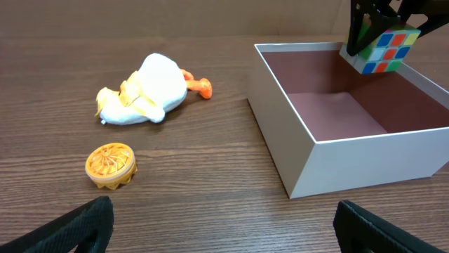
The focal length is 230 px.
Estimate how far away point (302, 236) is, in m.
0.223
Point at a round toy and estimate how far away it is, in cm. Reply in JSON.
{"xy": [111, 168], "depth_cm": 24.4}
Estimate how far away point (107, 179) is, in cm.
23.8
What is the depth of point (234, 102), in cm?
37.7
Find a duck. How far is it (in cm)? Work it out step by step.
Position in the image: (150, 94)
Opposite edges: (138, 70), (162, 120)
Apparent size = sqrt((162 - 138)^2 + (120 - 70)^2) = 55 px
True size ≈ 7.6 cm
Depth = focal length * true size / apparent size = 230 * 7.6 / 55 = 31.8 cm
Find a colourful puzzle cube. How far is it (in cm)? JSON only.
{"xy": [381, 56], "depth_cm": 29.2}
